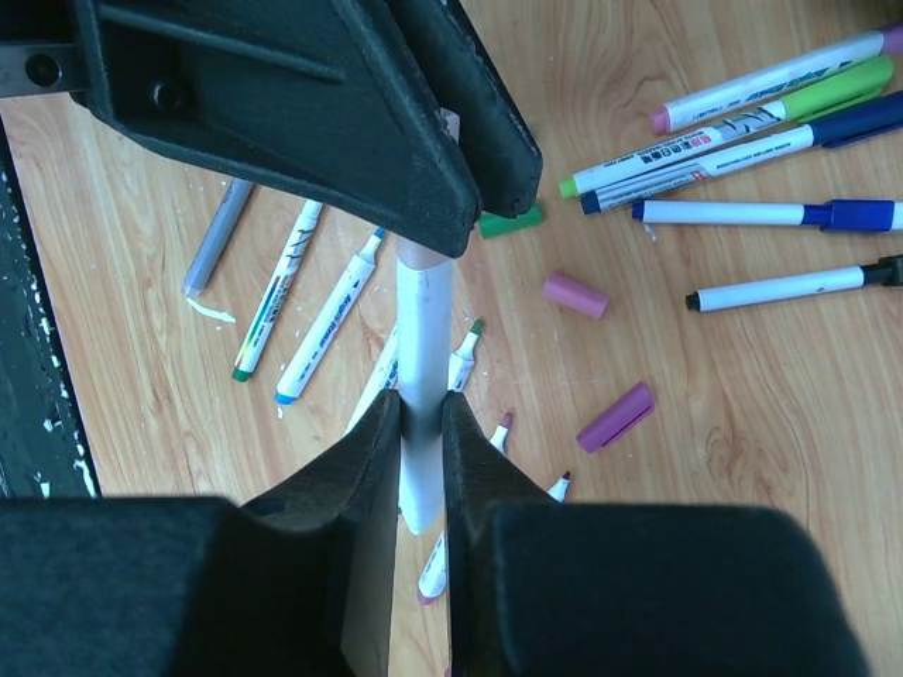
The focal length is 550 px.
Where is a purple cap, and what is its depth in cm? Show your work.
Pixel: (576, 294)
Opposite edges: (544, 281), (605, 309)
Apparent span = sqrt((605 - 544)**2 + (309 - 281)**2) = 67 px
True span ~ 3.1 cm
Distance = focal length * true span / apparent span = 550 * 3.1 / 67 = 25.4 cm
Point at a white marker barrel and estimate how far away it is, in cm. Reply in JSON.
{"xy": [423, 310], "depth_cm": 12.2}
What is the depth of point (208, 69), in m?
0.112
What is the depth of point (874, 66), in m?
0.228
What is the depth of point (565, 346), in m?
0.273
